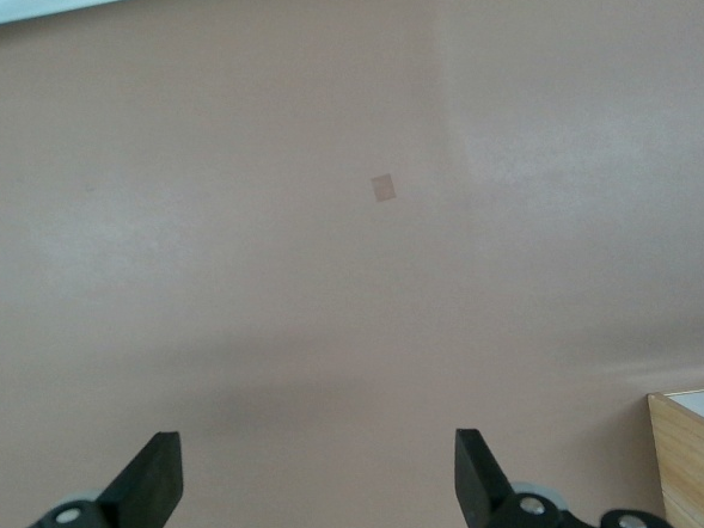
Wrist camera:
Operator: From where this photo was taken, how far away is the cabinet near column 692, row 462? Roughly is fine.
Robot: Approximately 468 mm.
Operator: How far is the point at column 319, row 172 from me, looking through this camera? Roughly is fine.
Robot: Approximately 550 mm.
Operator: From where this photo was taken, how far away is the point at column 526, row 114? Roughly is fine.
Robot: Approximately 528 mm.
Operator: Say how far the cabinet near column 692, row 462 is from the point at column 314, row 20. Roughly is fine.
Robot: Approximately 628 mm.
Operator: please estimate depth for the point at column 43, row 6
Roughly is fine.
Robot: Approximately 547 mm.
